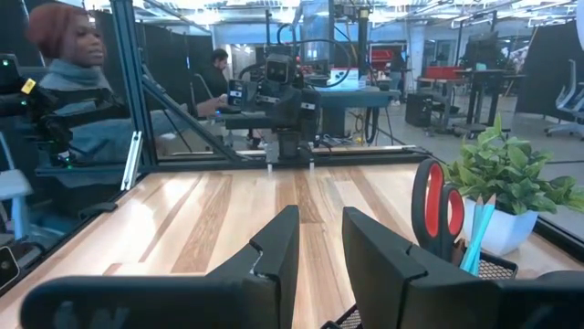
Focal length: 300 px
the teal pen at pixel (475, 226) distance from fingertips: 19.8 cm
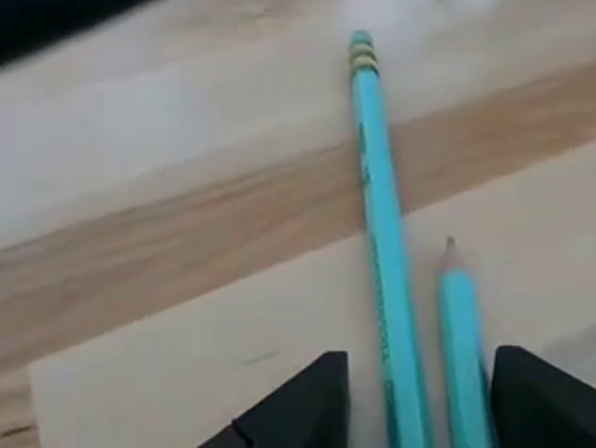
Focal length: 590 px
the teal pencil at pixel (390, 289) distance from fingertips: 1.8 cm
